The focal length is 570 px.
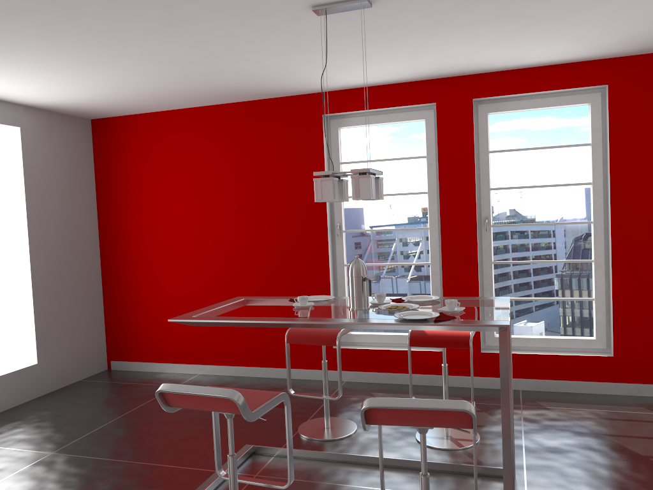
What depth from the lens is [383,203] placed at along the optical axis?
5.04 meters

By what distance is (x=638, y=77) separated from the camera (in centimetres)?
425

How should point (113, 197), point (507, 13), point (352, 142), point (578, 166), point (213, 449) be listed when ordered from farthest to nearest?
point (113, 197), point (352, 142), point (578, 166), point (213, 449), point (507, 13)

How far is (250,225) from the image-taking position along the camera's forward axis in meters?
5.32

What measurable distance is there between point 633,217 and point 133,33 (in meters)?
3.76

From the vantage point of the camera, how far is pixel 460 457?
3432 mm

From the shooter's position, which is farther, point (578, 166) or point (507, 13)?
point (578, 166)

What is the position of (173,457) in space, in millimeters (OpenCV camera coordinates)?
(-982, 1363, 3635)

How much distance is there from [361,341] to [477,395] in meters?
1.14

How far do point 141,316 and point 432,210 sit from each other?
3115 millimetres

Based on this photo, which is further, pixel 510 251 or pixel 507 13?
pixel 510 251

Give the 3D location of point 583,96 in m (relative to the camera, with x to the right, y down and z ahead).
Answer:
(2.03, -1.18, 4.48)

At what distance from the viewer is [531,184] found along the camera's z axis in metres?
4.65

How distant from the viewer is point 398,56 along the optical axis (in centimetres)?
399

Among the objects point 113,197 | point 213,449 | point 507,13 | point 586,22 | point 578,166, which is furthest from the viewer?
point 113,197

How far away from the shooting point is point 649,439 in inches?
141

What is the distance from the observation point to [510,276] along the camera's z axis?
15.6ft

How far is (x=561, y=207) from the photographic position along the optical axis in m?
4.59

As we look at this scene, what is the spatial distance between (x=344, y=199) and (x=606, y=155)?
256 centimetres

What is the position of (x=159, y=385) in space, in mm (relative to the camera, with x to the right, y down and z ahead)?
(-1561, 1305, 5273)

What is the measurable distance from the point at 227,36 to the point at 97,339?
3.72m

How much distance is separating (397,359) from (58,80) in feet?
11.6

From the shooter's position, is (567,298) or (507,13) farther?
(567,298)
